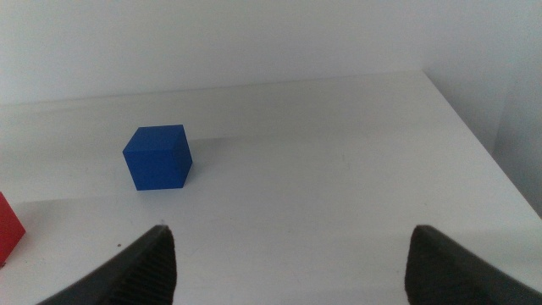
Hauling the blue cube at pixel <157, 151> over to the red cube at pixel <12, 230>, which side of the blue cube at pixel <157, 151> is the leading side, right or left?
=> left
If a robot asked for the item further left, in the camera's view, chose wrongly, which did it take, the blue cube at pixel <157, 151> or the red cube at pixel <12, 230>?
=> the blue cube
